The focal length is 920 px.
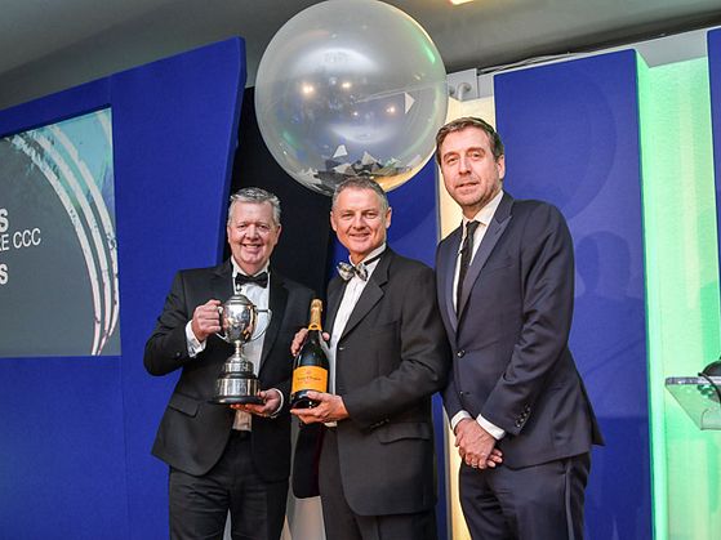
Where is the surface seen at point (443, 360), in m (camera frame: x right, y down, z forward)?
(0.24, 0.26, 2.63)

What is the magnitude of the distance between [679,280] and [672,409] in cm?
53

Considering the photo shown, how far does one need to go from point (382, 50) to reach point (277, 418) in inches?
49.2

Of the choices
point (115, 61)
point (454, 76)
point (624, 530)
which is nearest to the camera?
point (624, 530)

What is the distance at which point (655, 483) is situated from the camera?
3623 mm

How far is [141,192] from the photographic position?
15.2 feet

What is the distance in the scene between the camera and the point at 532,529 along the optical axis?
7.56 feet

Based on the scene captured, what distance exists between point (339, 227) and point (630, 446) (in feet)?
5.41

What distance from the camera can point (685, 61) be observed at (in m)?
3.99

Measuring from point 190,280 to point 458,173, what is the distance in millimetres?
1073

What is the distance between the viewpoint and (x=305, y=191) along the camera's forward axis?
408 cm

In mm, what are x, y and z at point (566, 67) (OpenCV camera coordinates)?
(863, -847, 3850)

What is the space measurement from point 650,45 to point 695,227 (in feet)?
3.23

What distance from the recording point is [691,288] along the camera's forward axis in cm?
373

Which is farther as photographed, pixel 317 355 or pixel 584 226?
pixel 584 226

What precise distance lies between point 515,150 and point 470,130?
4.82 feet

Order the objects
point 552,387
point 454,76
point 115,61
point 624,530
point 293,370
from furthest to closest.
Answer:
point 115,61, point 454,76, point 624,530, point 293,370, point 552,387

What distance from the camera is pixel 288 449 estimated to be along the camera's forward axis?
121 inches

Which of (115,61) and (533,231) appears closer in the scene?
(533,231)

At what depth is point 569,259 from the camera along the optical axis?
2.44 metres

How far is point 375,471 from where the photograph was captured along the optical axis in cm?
259

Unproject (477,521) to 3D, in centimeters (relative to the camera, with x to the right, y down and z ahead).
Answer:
(31, 67, 246)

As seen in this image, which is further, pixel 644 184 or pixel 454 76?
pixel 454 76
